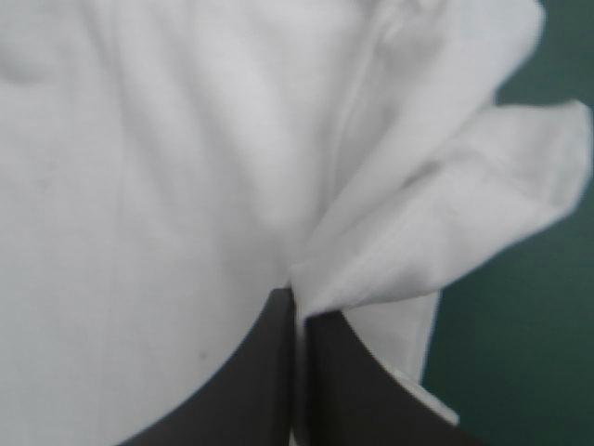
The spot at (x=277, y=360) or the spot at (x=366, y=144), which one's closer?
spot at (x=277, y=360)
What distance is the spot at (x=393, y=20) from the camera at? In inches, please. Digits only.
6.4
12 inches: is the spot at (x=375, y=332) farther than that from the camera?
No.
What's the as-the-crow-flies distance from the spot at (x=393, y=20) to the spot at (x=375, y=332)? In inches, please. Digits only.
4.3
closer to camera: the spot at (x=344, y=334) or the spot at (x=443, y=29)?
spot at (x=344, y=334)
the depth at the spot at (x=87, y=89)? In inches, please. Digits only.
7.3
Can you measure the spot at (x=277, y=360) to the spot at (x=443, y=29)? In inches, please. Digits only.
4.8
